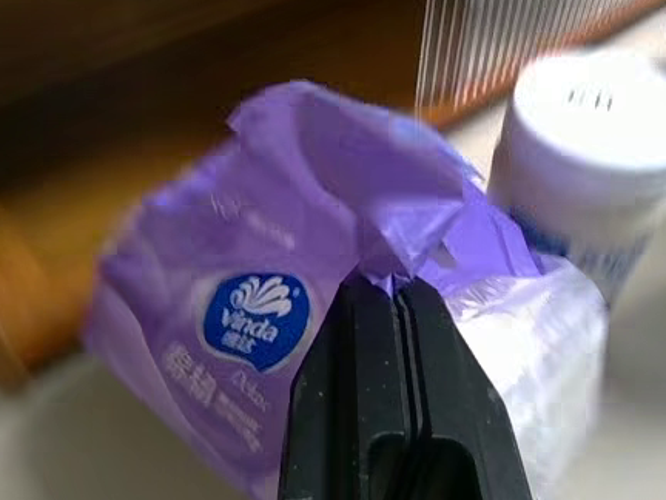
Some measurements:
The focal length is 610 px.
Q1. Can you tell how far point (625, 62) is from the camera, in cm?
A1. 18.8 centimeters

Q2. Can you tell how far the purple box located at (233, 324) is from the camera, in cm?
A2. 12.4 centimeters

Q3. Can you tell how far point (298, 496) is from the camera, in cm?
A3. 6.3 centimeters

Q4. Can you tell how far point (460, 480) is from the camera, in cm?
A4. 6.8 centimeters

Q5. Can you tell how far point (608, 295) is from the camera, in cm?
A5. 21.0 centimeters

Q6. Can you tell how far point (252, 440) is from the camera, in cm?
A6. 12.2 centimeters

Q7. Compute the depth of point (0, 374) in camera coordinates. Measure in cm.
A7. 20.7 centimeters

Q8. Say the depth of point (265, 469). Measure in cm.
A8. 12.0 centimeters

